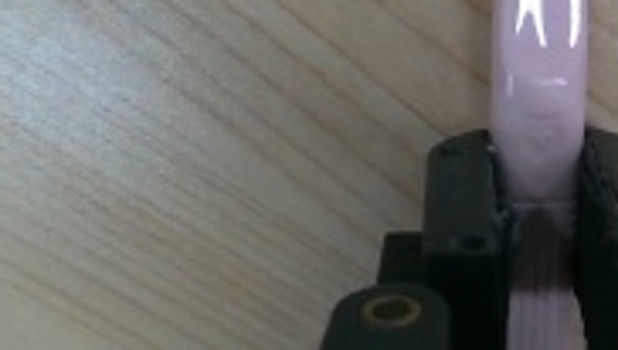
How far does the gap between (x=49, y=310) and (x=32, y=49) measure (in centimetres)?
4.5

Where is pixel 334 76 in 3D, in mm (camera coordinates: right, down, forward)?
(4, -15, 111)

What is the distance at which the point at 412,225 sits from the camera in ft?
0.379

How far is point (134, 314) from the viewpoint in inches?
5.29

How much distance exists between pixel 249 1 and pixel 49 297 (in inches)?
2.48

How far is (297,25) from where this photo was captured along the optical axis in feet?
0.362

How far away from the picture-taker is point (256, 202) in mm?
121

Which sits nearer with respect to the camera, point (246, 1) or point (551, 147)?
point (551, 147)

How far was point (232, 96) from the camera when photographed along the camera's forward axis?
0.383 feet

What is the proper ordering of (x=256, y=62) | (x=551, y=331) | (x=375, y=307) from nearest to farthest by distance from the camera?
(x=375, y=307), (x=551, y=331), (x=256, y=62)

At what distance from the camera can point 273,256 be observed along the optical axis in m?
0.124

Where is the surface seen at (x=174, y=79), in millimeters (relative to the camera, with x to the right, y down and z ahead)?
(-20, -15, 118)

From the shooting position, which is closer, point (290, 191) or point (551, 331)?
point (551, 331)

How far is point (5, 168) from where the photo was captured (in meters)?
0.131

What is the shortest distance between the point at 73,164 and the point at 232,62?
32 mm

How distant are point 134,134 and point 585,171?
7.2 centimetres

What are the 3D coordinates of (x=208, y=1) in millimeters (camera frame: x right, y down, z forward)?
(-14, -25, 113)

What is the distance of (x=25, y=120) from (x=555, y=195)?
0.084m

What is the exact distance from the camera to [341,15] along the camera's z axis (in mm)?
108

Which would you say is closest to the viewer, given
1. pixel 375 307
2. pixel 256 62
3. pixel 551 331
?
pixel 375 307

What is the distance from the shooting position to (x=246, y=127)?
11.8cm

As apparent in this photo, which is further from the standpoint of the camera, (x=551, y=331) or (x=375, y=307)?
(x=551, y=331)

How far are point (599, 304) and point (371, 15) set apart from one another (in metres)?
0.052
